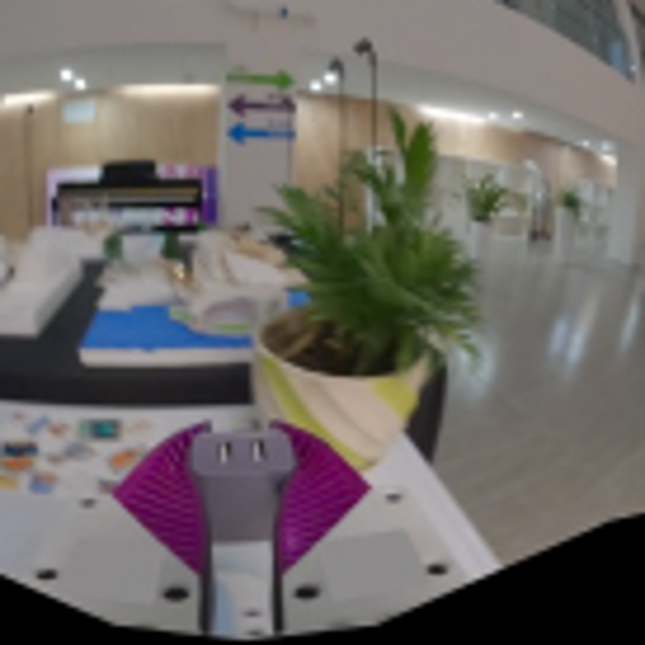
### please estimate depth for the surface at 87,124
4.19 meters.

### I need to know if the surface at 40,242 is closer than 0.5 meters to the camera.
No.

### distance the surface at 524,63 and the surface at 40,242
5.01 meters.

